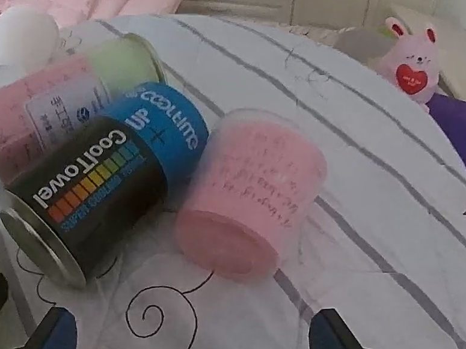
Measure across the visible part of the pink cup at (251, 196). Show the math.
Physical size ≈ 5.6 cm
Edge pixels: (198, 172), (303, 220)
Apparent size = sqrt((303 - 198)^2 + (220 - 172)^2) = 115 px
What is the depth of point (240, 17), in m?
1.75
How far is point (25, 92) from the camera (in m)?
0.20
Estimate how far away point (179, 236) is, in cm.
18.4
